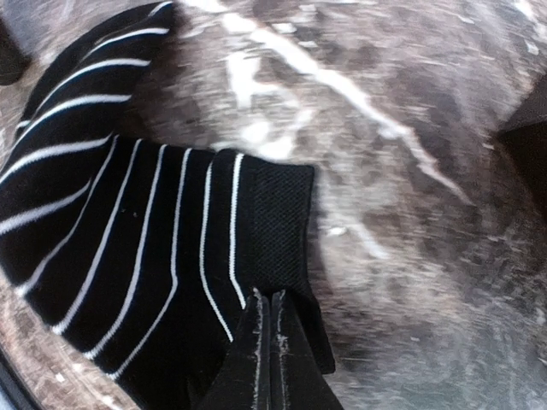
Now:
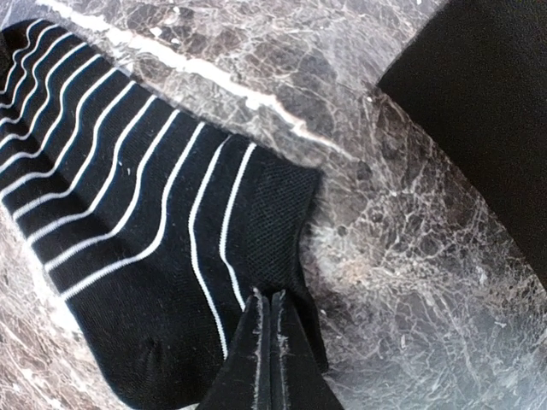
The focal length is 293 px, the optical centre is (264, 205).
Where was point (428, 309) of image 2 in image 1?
[493, 342]
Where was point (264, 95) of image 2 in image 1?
[402, 125]
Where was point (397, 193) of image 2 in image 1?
[495, 238]
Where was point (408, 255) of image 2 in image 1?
[494, 295]
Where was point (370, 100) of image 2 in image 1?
[490, 147]
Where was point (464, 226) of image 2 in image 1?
[537, 273]
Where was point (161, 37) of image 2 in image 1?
[290, 35]
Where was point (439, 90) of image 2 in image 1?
out of view
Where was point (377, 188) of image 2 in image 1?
[481, 232]
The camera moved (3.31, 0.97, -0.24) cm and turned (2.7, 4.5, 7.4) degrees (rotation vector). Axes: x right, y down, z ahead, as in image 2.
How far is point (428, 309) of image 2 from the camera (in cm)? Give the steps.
Same point in image 1: (493, 342)
Lens distortion: too large to triangulate
Depth ~ 9.2 cm
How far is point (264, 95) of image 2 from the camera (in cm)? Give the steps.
Same point in image 1: (402, 125)
Lens distortion: too large to triangulate
Depth ~ 9.2 cm
